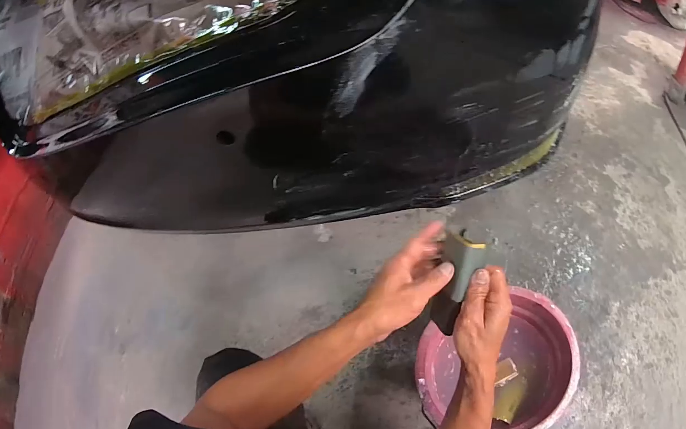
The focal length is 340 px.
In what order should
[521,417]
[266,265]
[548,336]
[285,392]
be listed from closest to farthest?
[285,392] → [521,417] → [548,336] → [266,265]

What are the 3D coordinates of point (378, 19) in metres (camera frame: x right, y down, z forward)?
(0.027, -0.177, 0.272)

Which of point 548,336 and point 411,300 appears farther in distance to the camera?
point 548,336

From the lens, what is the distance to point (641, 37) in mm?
1221

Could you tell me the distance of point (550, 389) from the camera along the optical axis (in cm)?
45.5

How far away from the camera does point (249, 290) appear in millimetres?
911

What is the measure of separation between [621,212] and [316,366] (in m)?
0.955

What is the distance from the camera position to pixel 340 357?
332 mm

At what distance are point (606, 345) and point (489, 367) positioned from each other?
524 mm

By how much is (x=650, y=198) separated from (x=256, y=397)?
45.49 inches

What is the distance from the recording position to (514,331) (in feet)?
1.850

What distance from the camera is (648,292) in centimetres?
59.8

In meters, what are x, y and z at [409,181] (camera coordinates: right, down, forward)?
(0.090, -0.045, 0.458)

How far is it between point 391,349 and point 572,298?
45.9 centimetres

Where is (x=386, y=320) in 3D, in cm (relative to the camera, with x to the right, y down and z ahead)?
(4.2, 10.6, 32.8)

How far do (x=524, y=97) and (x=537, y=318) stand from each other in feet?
1.323

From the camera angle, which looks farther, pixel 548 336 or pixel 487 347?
pixel 548 336

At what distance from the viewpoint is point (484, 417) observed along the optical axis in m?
0.323

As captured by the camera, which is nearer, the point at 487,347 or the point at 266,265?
the point at 487,347

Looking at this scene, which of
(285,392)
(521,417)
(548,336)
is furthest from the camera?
(548,336)

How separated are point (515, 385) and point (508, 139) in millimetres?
436

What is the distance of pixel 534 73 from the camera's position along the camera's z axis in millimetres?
304

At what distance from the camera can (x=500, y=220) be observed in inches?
33.40
